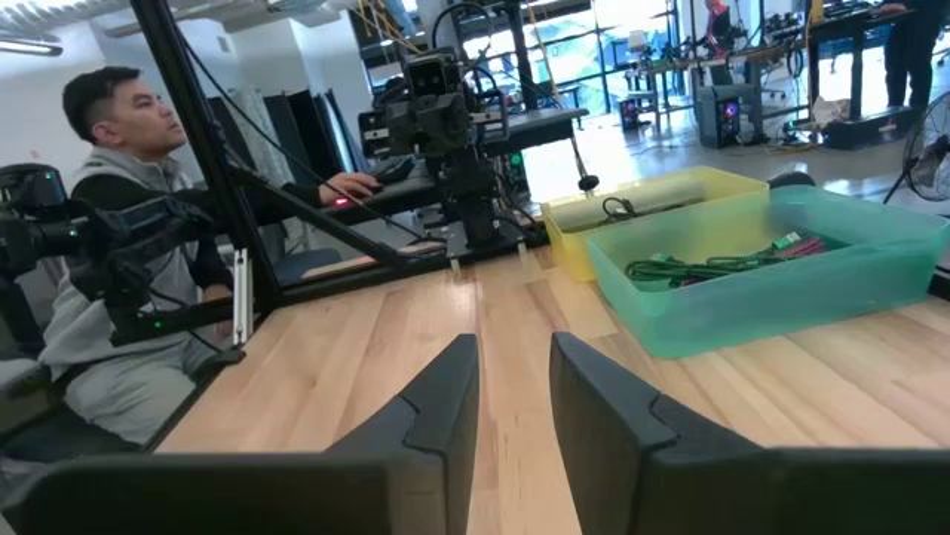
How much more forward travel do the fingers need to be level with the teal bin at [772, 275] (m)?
0.248
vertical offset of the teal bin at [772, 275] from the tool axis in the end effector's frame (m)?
0.078 down
